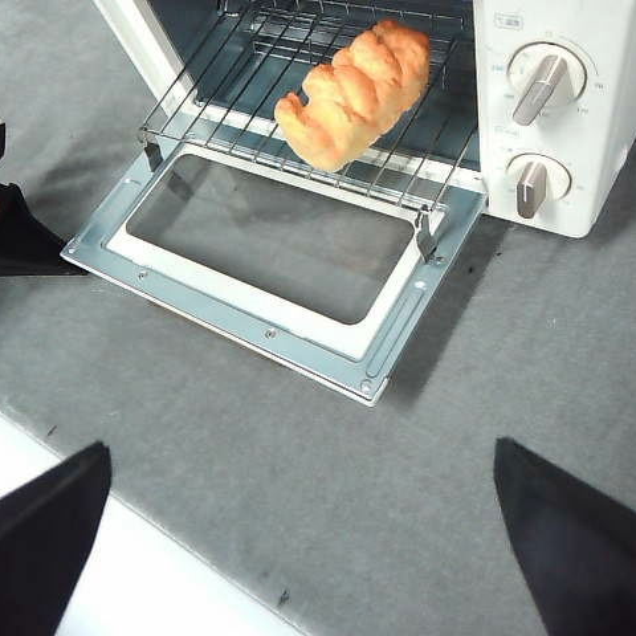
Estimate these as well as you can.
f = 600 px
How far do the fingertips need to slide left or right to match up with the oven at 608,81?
5.4 in right

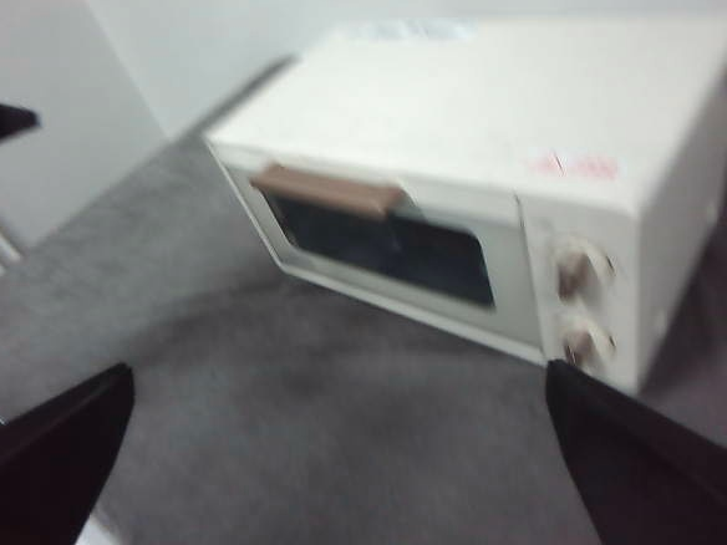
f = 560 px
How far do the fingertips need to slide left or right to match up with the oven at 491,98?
4.1 in right

